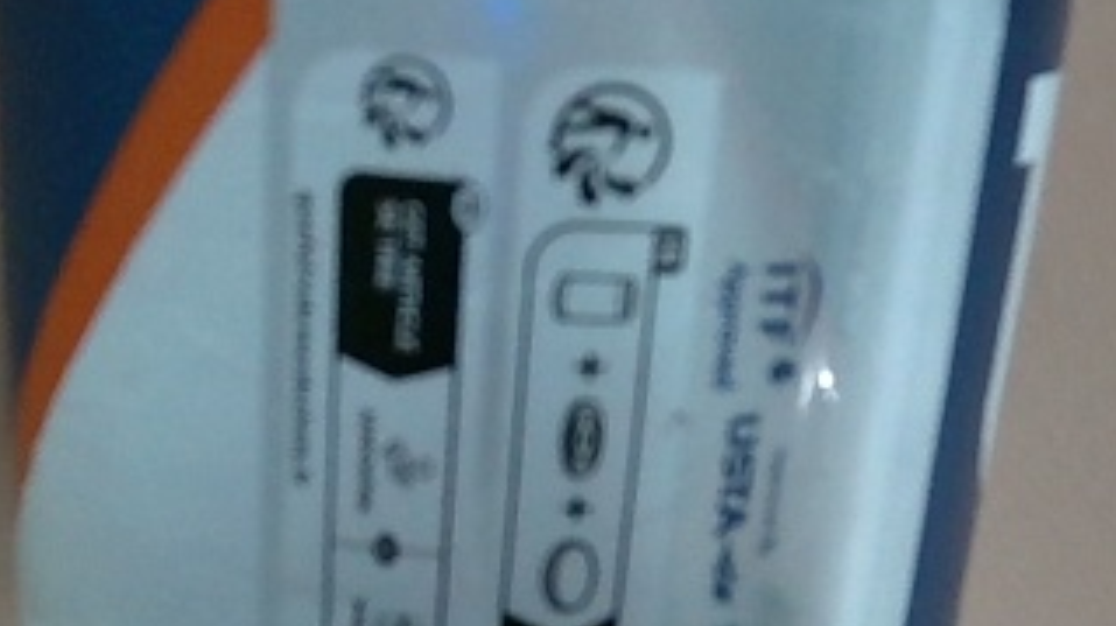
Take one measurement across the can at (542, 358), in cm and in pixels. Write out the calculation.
True span ≈ 6.6 cm
Edges: (15, 358), (1005, 358)
Span in the image = 1005 − 15 = 990 px
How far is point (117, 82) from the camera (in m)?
0.076
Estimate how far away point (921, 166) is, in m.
0.082
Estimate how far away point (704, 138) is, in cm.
7.5
